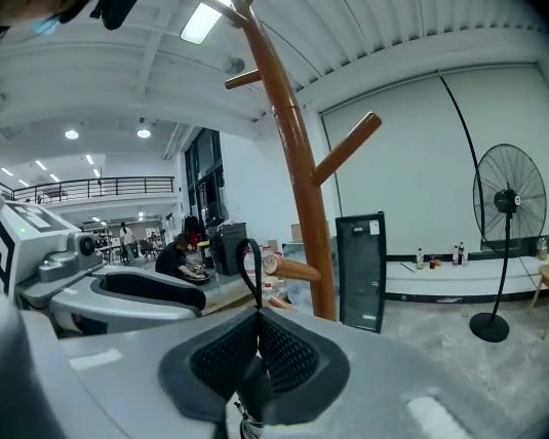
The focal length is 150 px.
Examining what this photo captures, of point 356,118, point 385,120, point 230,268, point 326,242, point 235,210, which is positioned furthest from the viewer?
point 235,210

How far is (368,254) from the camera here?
109.0 cm

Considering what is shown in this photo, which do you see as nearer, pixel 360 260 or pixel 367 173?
pixel 360 260

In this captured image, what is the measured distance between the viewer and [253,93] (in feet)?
6.08

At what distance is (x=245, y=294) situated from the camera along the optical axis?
5.810ft

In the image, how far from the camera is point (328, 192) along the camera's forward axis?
1.95 meters

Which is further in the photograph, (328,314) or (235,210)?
(235,210)

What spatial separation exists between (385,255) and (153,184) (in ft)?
26.03

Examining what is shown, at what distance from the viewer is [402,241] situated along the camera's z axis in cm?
155.8

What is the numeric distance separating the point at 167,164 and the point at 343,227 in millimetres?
7930

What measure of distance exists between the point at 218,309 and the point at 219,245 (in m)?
1.13

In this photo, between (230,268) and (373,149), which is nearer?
(373,149)

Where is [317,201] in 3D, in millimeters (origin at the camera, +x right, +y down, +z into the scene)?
(48, -20, 170)

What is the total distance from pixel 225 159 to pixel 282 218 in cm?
208.5

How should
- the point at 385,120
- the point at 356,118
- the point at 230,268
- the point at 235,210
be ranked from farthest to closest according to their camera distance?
the point at 235,210
the point at 230,268
the point at 356,118
the point at 385,120

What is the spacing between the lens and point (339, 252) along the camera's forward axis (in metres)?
1.24

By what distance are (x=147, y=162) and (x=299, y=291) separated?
782.3 cm

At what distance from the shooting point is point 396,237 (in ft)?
5.26

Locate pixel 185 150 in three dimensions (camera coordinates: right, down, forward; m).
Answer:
(-3.845, -3.122, 5.917)

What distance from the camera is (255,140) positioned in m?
2.69

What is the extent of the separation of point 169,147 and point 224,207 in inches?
191.15

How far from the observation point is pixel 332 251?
5.796ft

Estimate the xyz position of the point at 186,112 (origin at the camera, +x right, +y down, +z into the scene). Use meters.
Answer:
(-1.112, -1.432, 1.634)
